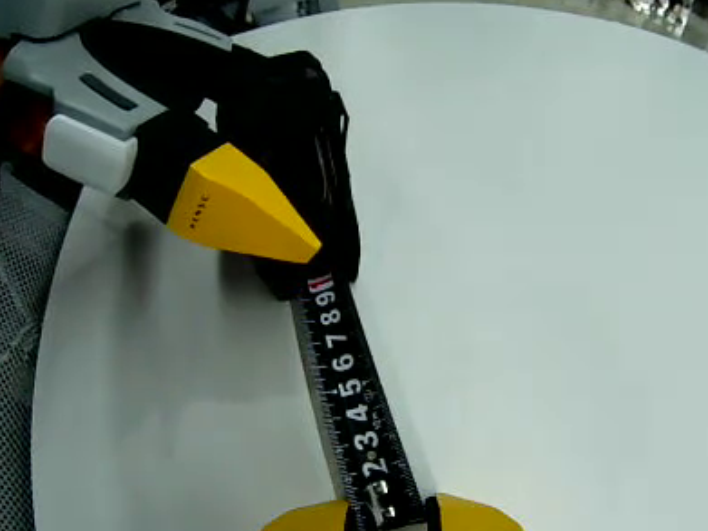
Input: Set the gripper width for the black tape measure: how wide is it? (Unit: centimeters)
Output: 2.3 cm.
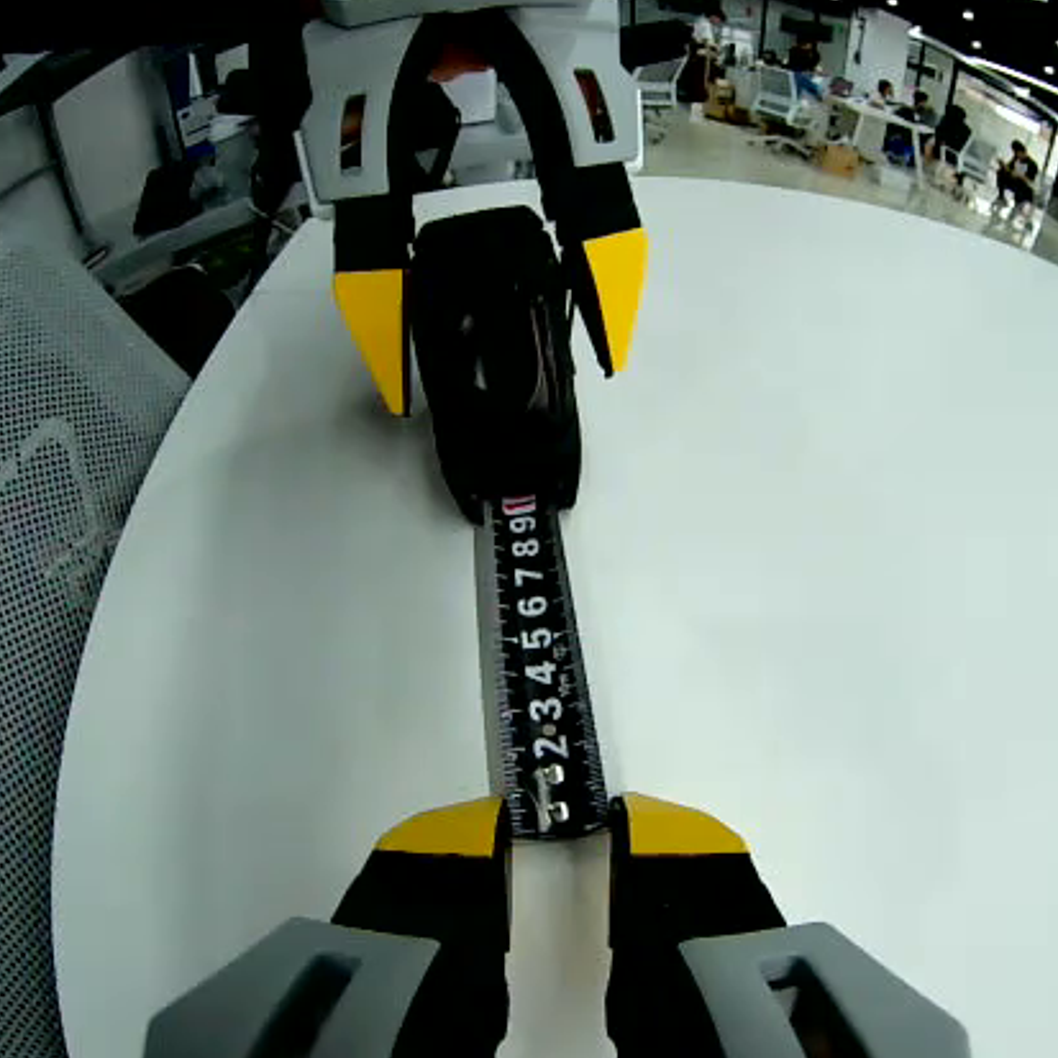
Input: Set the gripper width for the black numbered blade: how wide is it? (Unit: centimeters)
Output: 2.2 cm.
